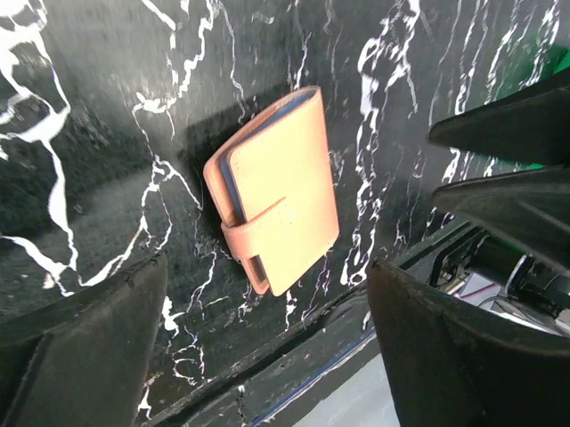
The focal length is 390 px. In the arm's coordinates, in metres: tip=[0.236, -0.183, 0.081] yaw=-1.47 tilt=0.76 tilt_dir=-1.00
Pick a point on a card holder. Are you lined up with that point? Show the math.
Card holder: pixel (268, 178)
Spot straight below the gripper: (178, 196)
Error right in the image: about 0.038 m
Error up in the image: about 0.008 m
Image right, in the arm's axes = (cos(yaw), sin(yaw)) = (cos(-1.47), sin(-1.47)) = (0.101, -0.995)
Image up, in the arm's axes = (-sin(yaw), cos(yaw)) = (0.995, 0.101)
Move = error right * image right + error up * image up = 0.038 * (0.101, -0.995) + 0.008 * (0.995, 0.101) = (0.012, -0.037) m
Goal = tip + move = (0.236, -0.183) + (0.012, -0.037) = (0.248, -0.220) m
Distance to move = sqrt(0.012^2 + (-0.037)^2) = 0.039 m
Lined up (within 0.02 m)? 0.039 >= 0.02, so no
